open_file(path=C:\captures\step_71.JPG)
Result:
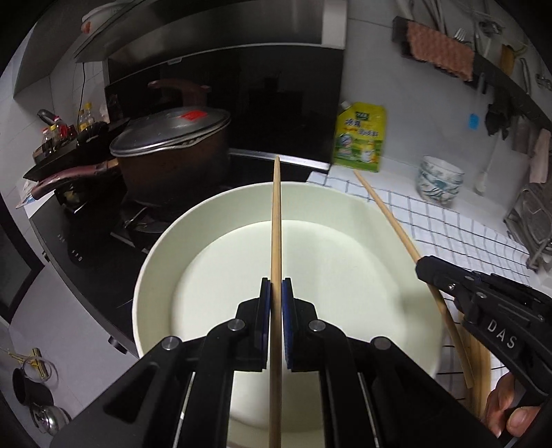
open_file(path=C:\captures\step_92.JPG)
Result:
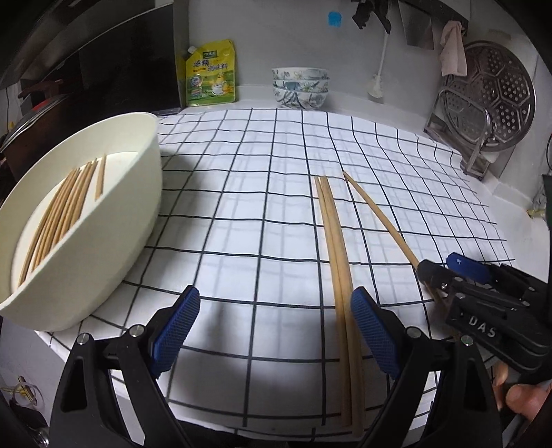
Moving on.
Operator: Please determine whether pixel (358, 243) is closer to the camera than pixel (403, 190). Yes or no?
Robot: Yes
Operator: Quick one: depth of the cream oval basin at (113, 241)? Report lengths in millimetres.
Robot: 108 mm
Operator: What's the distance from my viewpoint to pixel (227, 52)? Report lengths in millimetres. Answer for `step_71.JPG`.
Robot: 358 mm
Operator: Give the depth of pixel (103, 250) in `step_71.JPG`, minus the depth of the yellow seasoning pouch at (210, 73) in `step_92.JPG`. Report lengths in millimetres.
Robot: -110 mm
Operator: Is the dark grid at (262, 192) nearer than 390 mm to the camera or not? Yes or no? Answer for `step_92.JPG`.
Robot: Yes
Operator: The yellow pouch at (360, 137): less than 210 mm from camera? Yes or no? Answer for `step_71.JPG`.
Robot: No
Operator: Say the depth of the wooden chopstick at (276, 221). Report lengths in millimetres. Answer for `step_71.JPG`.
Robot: 159 mm
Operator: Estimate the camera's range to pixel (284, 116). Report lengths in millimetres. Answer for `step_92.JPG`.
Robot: 340 mm
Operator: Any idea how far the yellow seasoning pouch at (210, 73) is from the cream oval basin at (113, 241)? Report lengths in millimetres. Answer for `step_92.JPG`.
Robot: 480 mm
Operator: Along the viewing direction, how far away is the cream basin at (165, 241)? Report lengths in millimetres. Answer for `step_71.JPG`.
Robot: 197 mm
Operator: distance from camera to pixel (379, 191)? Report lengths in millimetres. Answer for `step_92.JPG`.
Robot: 232 mm
